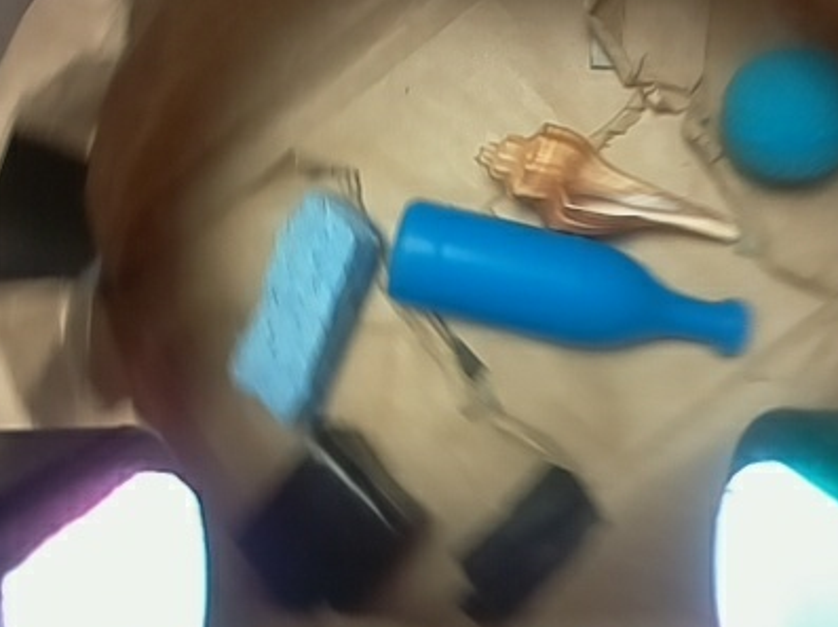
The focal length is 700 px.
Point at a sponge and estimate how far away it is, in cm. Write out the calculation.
Location: (326, 256)
Endpoints: (267, 406), (346, 204)
Size in the image = sqrt((346 - 267)**2 + (406 - 204)**2) = 217 px
Actual size ~ 6.8 cm
Distance from the camera = focal length * actual size / size in the image = 700 * 6.8 / 217 = 21.9 cm
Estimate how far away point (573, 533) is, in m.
0.215
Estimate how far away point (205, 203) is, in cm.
24.8
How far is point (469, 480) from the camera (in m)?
0.222
